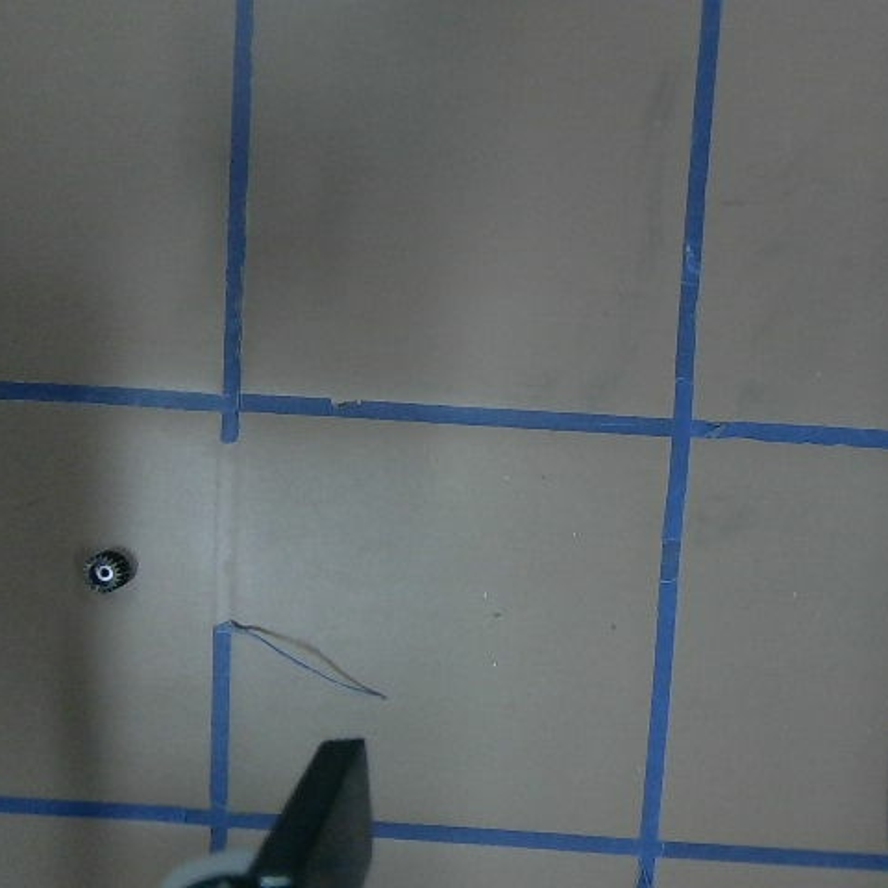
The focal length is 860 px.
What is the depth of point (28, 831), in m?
0.491
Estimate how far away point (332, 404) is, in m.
0.465
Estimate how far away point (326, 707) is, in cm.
48.1
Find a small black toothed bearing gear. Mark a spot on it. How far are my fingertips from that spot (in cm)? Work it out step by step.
Where the fingertips would meet: pixel (623, 753), depth ≈ 16.0 cm
Small black toothed bearing gear: pixel (110, 568), depth ≈ 46.9 cm
Forward = object depth - fingertip depth = 46.9 - 16.0 = 30.9 cm
Right of the fingertips ≈ -25.8 cm
Down from the fingertips ≈ 1.1 cm
Total distance = √(forward² + right² + down²) = √(30.9² + (-25.8)² + 1.1²) = 40.3 cm
